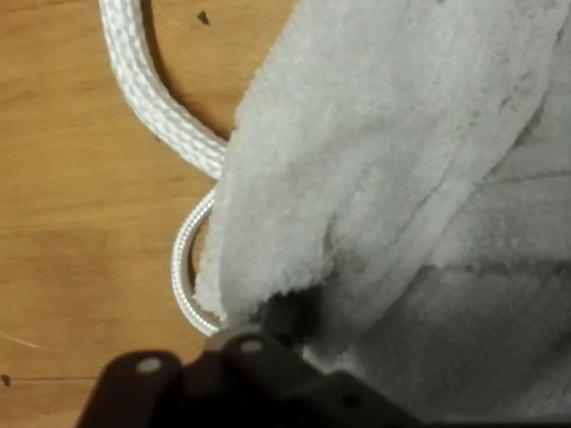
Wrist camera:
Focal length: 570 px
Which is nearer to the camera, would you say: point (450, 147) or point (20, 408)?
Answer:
point (450, 147)
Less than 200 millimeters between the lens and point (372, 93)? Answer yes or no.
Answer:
yes
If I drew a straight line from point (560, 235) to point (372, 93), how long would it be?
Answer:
57 millimeters
